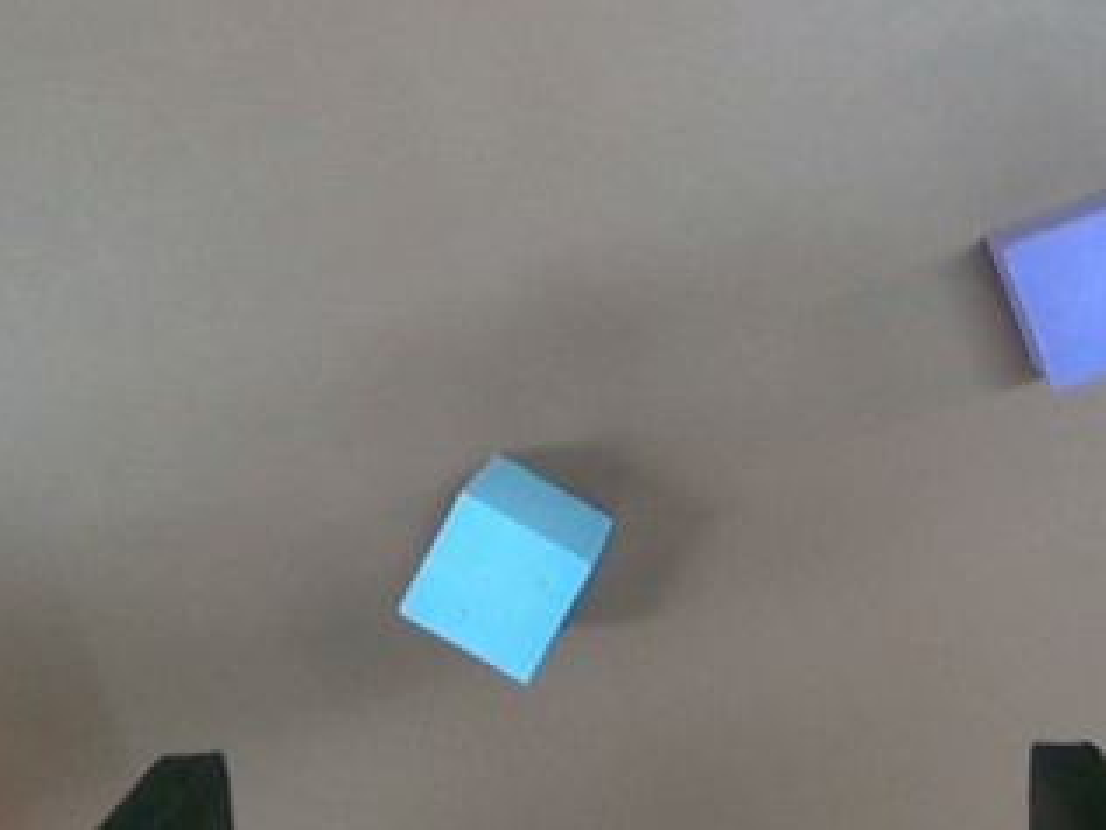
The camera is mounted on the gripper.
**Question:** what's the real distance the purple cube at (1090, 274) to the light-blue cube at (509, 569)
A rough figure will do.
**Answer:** 10 in

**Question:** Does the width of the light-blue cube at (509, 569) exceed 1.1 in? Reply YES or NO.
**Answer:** YES

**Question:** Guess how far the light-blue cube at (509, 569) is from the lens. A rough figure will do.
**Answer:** 21 in

